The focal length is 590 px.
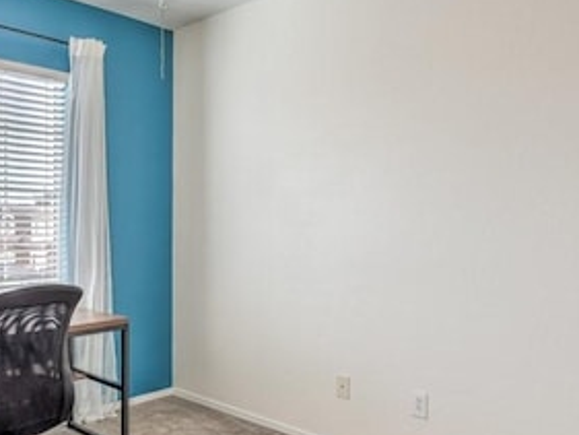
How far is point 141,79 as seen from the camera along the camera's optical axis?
396 cm

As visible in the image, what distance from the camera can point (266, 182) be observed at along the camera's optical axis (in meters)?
3.72

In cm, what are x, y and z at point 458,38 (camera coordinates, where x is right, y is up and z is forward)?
(75, 84, 299)

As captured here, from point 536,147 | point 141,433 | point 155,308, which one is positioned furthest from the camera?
point 155,308

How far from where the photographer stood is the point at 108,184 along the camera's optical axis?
12.2 ft

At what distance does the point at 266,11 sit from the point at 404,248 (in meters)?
1.68

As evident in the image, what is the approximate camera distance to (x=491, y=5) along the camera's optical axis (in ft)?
9.51

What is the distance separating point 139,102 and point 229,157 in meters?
0.75

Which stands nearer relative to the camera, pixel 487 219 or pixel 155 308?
pixel 487 219

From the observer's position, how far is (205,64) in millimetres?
4017

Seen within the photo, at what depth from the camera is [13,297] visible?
224 cm

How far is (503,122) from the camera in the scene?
2.87m

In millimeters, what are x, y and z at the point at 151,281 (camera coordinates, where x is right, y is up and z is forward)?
(-979, -448, 4053)

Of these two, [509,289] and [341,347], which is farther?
[341,347]

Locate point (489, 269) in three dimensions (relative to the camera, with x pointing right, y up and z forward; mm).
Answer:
(863, -231, 2916)

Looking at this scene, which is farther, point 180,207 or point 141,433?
point 180,207

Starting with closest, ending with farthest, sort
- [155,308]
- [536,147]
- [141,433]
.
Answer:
[536,147] → [141,433] → [155,308]

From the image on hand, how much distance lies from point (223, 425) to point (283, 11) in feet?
8.33

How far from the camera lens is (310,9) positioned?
3494mm

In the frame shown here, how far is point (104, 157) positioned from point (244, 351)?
152cm

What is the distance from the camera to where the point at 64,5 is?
344 centimetres

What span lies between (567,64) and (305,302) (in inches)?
68.0

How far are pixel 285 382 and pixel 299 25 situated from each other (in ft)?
6.92
